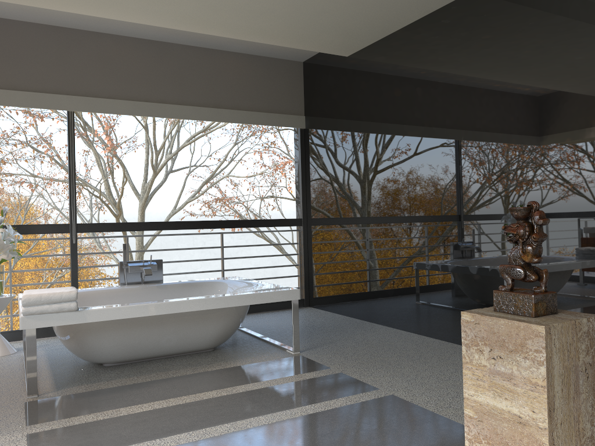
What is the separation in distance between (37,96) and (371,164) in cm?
327

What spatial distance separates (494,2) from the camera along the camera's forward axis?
3.81 m

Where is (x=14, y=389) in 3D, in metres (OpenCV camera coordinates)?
(-1.82, 1.11, 3.32)

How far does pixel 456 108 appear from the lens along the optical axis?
13.6 feet

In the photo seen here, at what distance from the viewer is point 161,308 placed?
11.6 ft

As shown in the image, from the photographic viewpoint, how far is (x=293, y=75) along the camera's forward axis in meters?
6.24

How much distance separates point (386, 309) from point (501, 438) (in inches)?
131

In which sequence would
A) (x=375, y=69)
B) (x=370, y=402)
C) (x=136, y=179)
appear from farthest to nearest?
1. (x=136, y=179)
2. (x=375, y=69)
3. (x=370, y=402)

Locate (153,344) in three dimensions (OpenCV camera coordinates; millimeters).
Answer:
(-1068, 942, 3826)

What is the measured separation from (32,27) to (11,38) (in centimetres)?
22

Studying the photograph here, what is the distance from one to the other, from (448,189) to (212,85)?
293 centimetres

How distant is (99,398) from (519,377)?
8.17 feet

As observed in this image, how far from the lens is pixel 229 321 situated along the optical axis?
13.3 feet

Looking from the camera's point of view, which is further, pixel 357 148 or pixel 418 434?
pixel 357 148

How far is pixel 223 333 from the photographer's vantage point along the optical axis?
411cm

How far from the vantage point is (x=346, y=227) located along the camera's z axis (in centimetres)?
556

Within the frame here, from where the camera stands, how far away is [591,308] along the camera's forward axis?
10.5 ft

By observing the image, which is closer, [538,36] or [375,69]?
[538,36]

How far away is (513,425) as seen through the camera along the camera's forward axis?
162cm

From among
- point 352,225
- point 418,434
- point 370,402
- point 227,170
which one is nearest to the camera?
point 418,434

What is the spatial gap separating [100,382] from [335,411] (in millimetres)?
1647

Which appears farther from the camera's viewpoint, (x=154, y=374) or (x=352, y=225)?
(x=352, y=225)

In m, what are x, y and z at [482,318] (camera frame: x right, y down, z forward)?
(0.62, 0.34, 1.72)
